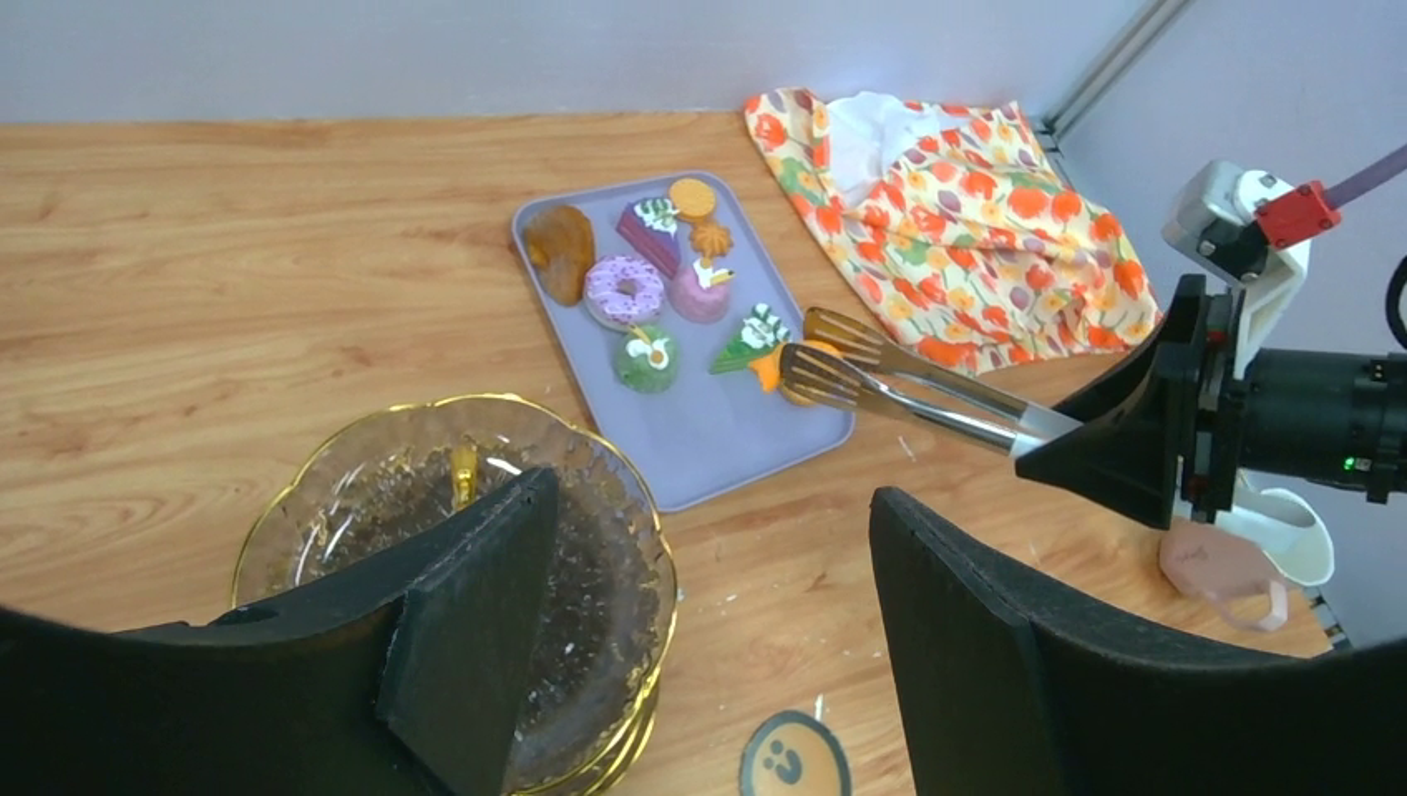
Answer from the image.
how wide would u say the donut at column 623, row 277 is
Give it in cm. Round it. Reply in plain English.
Maybe 7 centimetres.
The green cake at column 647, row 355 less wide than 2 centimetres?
No
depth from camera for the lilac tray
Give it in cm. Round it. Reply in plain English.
Approximately 60 centimetres.
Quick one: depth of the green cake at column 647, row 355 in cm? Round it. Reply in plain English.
57 centimetres from the camera.
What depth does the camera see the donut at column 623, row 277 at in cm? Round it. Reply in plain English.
Roughly 61 centimetres from the viewpoint.
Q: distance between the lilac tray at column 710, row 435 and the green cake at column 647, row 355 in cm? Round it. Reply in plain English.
Around 9 centimetres, point to point.
